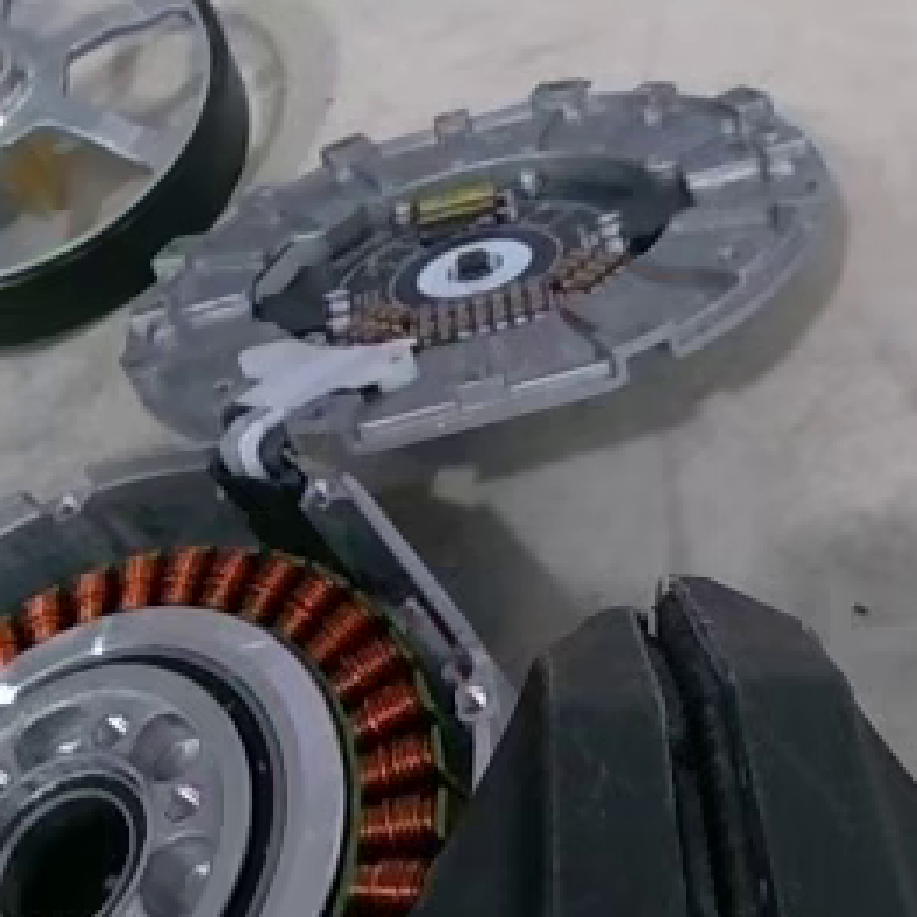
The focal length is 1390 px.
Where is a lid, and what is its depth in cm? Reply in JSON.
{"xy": [495, 306], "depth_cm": 16.4}
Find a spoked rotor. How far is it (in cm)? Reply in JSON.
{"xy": [8, 131], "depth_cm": 23.1}
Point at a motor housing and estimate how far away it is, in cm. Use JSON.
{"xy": [61, 908], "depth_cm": 13.2}
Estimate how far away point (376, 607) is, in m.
0.14
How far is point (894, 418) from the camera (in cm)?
15.4
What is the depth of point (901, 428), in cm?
15.3
